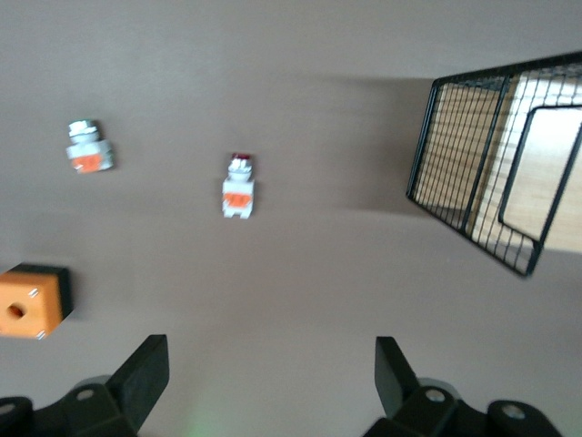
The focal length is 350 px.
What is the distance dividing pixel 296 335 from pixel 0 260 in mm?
450

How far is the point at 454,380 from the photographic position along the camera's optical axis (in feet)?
1.951

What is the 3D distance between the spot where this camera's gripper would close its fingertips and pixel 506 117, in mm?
291

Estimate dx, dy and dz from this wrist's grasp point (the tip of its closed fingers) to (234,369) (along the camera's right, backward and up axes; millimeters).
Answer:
(-88, -412, -178)

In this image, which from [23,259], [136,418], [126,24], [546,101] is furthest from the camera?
[23,259]

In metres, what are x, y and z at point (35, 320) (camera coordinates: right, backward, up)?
(-0.346, -0.467, -0.132)

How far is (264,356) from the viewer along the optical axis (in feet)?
1.869

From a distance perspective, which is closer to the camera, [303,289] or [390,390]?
[390,390]

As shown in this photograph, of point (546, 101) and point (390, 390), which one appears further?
point (546, 101)

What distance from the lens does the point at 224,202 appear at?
1.510ft

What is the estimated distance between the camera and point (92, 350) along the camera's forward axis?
558 mm

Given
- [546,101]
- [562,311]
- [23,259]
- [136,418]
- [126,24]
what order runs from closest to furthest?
[136,418] < [546,101] < [126,24] < [23,259] < [562,311]

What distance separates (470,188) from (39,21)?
0.520 meters

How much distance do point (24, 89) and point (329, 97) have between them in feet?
1.255

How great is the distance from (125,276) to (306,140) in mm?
330

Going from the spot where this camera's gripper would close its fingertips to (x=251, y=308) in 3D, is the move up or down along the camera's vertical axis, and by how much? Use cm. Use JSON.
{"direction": "down", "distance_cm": 6.9}

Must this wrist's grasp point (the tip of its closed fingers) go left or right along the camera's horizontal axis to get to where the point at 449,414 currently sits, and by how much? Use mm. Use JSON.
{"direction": "right", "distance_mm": 53}

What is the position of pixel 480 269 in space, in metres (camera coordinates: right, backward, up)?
(0.283, -0.532, -0.071)

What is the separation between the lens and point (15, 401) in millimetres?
104

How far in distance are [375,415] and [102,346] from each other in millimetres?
473

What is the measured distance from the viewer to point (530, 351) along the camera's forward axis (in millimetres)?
582

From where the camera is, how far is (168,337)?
555 mm

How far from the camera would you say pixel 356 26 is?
1.395ft

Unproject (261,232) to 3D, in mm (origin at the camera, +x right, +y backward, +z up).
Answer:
(-46, -504, -14)

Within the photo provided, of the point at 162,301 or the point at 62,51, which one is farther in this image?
the point at 162,301

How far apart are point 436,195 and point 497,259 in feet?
0.463

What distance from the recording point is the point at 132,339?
55.3 centimetres
